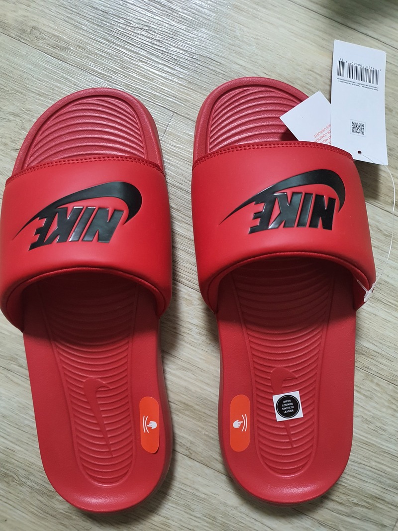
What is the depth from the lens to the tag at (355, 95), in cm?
29.5
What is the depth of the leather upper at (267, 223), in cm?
26.3
